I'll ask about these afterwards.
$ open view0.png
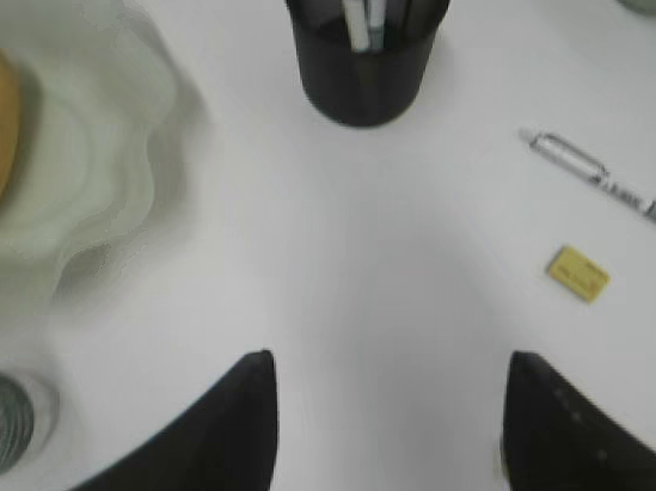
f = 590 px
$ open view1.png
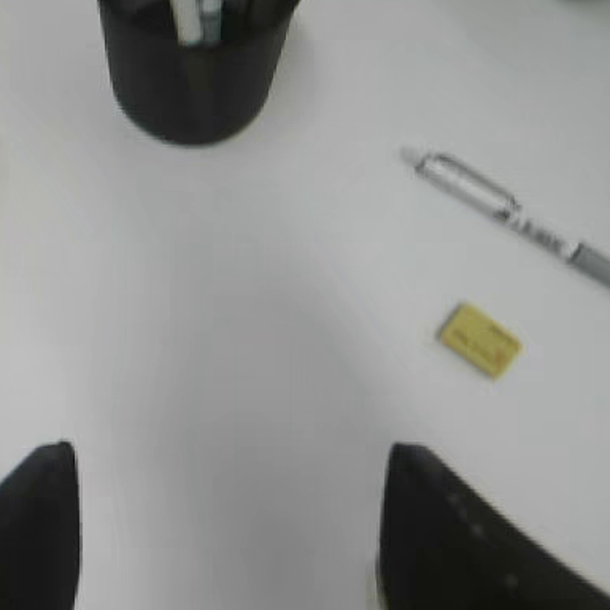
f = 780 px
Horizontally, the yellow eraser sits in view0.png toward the right.
